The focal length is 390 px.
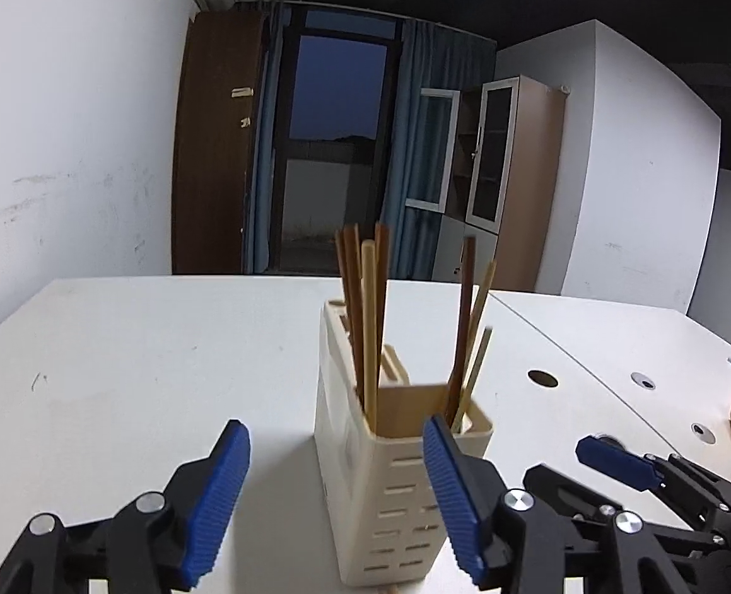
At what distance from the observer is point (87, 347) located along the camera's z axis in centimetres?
52.2

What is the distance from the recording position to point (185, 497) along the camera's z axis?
0.227ft

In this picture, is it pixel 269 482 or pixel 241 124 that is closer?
pixel 269 482

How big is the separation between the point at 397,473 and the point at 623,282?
2866 mm

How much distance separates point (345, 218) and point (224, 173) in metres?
1.54

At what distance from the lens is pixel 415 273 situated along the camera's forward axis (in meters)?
3.47

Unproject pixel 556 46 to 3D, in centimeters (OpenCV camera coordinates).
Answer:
(141.6, -186.8, 215.6)

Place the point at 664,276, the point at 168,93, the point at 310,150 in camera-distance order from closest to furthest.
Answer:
the point at 168,93
the point at 664,276
the point at 310,150

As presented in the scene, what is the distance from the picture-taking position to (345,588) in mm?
249

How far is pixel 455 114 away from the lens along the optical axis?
2826mm

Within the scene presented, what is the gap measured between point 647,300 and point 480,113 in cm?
189.5

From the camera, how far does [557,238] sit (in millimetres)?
2343

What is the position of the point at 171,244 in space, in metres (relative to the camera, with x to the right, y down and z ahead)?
(-1.187, -0.348, 2.183)

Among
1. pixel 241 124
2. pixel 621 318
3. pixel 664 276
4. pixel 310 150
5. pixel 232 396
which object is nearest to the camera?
pixel 232 396

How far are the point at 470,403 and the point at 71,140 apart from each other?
125.7cm

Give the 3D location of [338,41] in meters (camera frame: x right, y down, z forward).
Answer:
(-0.199, -2.298, 2.933)

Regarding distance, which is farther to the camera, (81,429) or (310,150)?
(310,150)

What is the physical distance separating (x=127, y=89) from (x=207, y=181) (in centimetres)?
94.9

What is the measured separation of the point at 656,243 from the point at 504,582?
3164mm

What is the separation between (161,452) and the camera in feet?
1.18

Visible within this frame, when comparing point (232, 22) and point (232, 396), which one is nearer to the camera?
point (232, 396)

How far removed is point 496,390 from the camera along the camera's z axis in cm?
58.1

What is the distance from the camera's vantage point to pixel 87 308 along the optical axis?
2.168 ft
